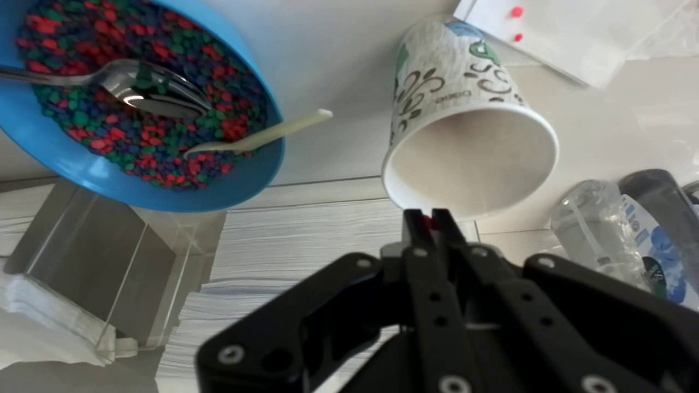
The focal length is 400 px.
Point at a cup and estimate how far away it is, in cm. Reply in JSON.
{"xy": [459, 82], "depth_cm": 19.6}
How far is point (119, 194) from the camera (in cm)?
29.6
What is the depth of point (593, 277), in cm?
11.2
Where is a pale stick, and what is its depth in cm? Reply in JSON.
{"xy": [284, 130], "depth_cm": 23.3}
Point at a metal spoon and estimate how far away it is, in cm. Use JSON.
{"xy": [148, 90], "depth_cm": 25.6}
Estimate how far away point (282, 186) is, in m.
0.388
